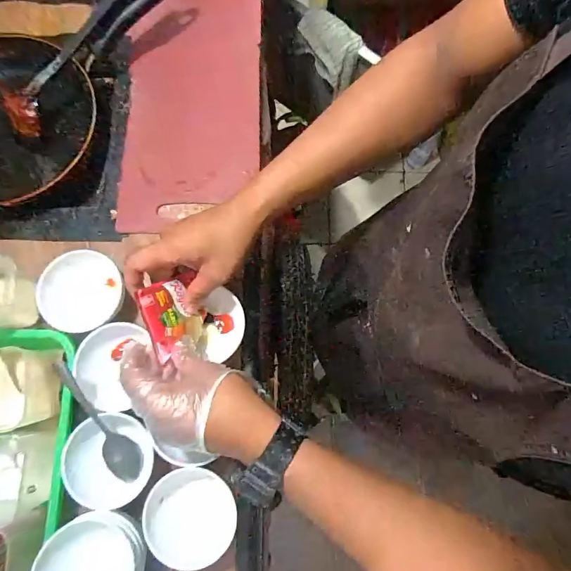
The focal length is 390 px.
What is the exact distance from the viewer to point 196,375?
36.7 centimetres

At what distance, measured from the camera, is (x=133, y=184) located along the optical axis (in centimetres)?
49.6

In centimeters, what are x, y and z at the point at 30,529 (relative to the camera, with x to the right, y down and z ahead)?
(-26.5, 25.4, 40.5)

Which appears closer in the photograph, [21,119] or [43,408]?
[43,408]

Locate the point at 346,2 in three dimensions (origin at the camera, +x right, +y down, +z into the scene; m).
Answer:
(0.138, -0.641, 0.883)

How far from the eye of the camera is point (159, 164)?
0.52 meters

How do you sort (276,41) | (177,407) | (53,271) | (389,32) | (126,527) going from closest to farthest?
(177,407) < (126,527) < (53,271) < (276,41) < (389,32)

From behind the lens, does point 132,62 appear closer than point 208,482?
No

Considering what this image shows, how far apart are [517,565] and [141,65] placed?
0.68 m

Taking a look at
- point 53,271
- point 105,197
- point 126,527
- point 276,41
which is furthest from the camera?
point 276,41

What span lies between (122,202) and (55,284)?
0.13 m

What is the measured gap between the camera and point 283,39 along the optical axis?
840mm

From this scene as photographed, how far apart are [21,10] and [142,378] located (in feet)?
1.91

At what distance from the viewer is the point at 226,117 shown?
1.865 ft

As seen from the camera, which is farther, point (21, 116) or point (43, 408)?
point (21, 116)

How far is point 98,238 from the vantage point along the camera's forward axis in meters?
0.50

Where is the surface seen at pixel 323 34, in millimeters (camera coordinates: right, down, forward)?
(79, -524, 815)

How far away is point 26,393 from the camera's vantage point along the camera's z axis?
43.0cm

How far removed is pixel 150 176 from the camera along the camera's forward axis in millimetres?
506

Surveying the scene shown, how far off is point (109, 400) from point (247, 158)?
0.36 m

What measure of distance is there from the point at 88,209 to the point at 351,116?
1.154 feet

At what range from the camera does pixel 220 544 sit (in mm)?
395

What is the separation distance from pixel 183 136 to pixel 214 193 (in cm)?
9.9
